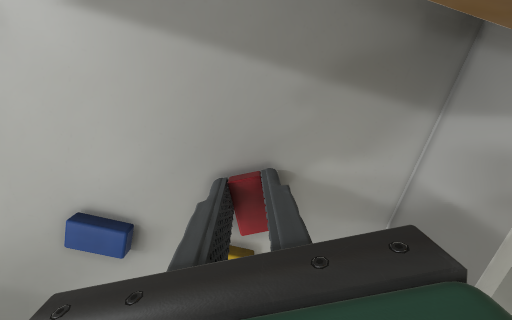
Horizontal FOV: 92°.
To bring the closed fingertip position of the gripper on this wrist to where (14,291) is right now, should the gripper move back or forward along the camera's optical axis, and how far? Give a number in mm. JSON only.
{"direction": "forward", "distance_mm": 29}

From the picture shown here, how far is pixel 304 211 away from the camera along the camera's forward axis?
0.20 m

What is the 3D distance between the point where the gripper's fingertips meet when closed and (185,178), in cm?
4.8

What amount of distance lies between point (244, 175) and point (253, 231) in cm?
4.3

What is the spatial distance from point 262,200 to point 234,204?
0.02 meters

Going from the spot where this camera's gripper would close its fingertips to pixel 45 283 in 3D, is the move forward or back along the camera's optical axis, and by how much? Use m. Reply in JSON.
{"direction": "forward", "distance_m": 0.028}

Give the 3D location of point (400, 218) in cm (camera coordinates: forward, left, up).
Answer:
(19.4, -11.4, -4.6)

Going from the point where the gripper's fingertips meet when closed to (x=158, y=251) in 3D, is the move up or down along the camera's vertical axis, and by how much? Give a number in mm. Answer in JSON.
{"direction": "down", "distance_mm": 56}

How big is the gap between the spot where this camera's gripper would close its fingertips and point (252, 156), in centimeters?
2.4

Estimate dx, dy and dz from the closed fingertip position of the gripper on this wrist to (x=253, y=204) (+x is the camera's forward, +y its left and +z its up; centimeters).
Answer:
(-0.7, -0.5, -1.1)

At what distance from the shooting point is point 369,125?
18.1 centimetres

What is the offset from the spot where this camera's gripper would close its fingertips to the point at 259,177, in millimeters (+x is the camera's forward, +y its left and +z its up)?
(-12, -9, 9)

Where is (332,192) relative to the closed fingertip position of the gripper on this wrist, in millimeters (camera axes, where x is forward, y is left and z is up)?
(11, -67, -5)

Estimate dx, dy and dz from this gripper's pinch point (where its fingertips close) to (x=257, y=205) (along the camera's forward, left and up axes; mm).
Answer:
(-6, -7, -12)

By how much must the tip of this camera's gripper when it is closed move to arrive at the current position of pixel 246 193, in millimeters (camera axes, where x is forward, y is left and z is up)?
(-9, 0, -3)

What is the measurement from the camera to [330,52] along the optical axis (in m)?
0.17

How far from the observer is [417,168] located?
0.19 meters

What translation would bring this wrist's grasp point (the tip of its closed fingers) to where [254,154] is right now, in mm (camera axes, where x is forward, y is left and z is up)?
(0, -5, 25)

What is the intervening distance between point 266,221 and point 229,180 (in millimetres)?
41

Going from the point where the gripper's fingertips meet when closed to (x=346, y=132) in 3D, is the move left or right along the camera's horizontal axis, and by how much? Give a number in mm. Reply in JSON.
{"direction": "right", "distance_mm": 73}
